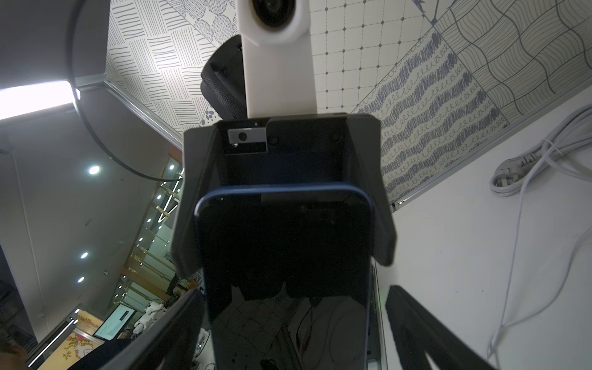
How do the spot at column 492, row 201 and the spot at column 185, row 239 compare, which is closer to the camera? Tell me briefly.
The spot at column 185, row 239 is the nearer one.
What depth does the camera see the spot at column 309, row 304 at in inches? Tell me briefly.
That's 3.4 in.
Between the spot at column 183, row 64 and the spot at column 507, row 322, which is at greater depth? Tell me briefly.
Probably the spot at column 183, row 64.
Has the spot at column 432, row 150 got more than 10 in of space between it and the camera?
yes
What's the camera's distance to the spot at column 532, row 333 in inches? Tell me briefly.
Approximately 9.9 in.
